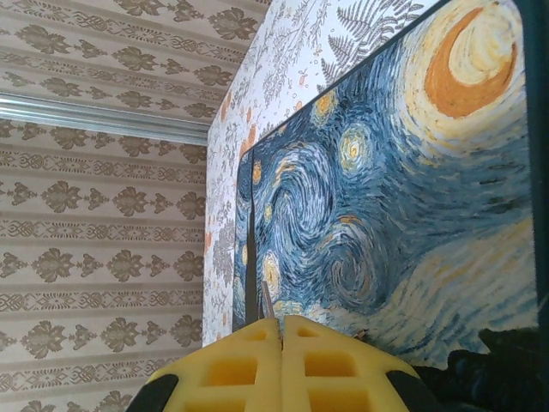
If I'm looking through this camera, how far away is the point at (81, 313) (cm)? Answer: About 67 centimetres from the camera.
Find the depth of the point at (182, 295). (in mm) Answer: Somewhere near 754 millimetres.
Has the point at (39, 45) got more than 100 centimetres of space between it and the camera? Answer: No.
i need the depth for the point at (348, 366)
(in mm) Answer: It's roughly 71 millimetres from the lens.
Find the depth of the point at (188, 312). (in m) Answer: About 0.75 metres from the camera.
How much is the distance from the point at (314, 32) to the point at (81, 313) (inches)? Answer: Around 27 inches, point to point.
